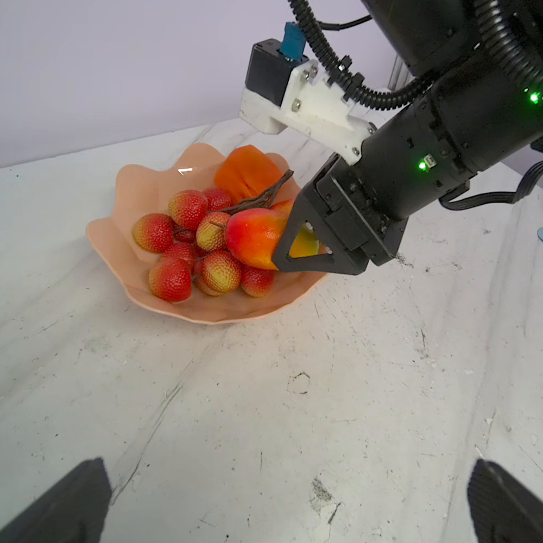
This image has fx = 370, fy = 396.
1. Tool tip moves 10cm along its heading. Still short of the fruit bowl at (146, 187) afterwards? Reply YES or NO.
YES
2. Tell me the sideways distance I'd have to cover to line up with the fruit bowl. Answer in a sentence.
For the fingers to line up with the fruit bowl, the hand should shift 15.9cm left.
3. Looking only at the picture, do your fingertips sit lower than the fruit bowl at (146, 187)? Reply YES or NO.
YES.
